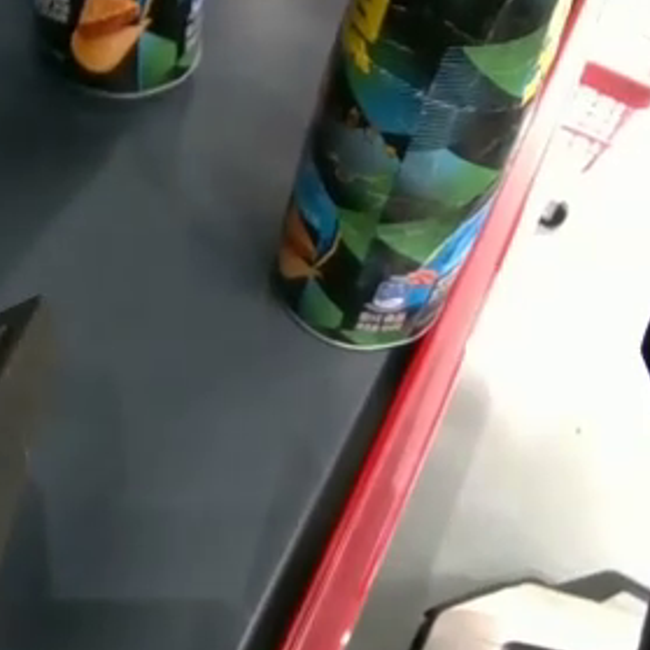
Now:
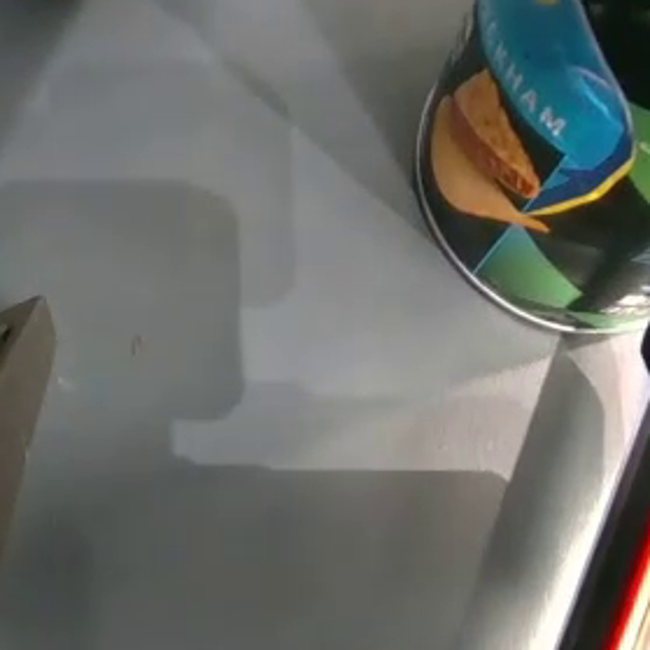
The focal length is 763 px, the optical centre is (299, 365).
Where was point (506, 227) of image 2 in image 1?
[307, 279]
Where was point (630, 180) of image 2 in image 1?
[342, 240]
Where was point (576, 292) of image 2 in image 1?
[341, 314]
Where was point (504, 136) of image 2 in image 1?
[300, 230]
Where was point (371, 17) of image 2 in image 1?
[246, 195]
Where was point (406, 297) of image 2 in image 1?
[254, 316]
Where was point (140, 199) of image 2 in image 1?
[124, 260]
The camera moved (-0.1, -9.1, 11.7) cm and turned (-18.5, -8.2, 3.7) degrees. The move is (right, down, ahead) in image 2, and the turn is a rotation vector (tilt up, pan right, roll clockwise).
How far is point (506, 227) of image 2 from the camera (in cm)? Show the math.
Same point in image 1: (307, 279)
Lens distortion: small
Without the rotation = (307, 279) rotated by (18.5, 8.2, -3.7) degrees = (409, 3)
Parallax in y = 3 − 227 = -224 px
Pixels from centre = 3 − 365 = -362 px
Depth = (focal length × move down − pixels from centre × move ahead) / parallax = (763 × (-9.1) − (-362) × 11.7) / (-224) = (-6943.3 − (-4235.4)) / (-224) = -2707.9 / (-224) = 12.1 cm
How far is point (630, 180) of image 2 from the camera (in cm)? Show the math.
Same point in image 1: (342, 240)
Lens distortion: small
Without the rotation = (342, 240) rotated by (18.5, 8.2, -3.7) degrees = (448, -50)
Parallax in y = -50 − 180 = -230 px
Pixels from centre = -50 − 365 = -415 px
Depth = (focal length × move down − pixels from centre × move ahead) / parallax = (763 × (-9.1) − (-415) × 11.7) / (-230) = (-6943.3 − (-4855.5)) / (-230) = -2087.8 / (-230) = 9.1 cm
